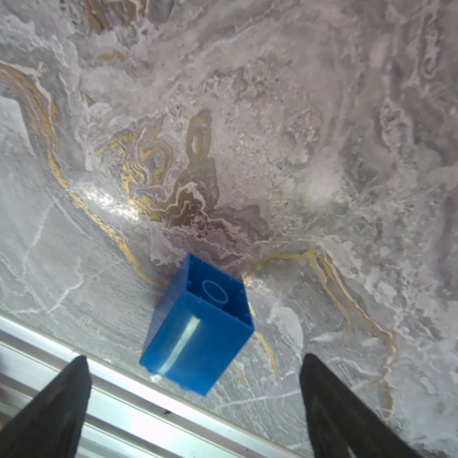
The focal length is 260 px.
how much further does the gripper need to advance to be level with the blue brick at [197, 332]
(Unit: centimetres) Estimated 0.9 cm.
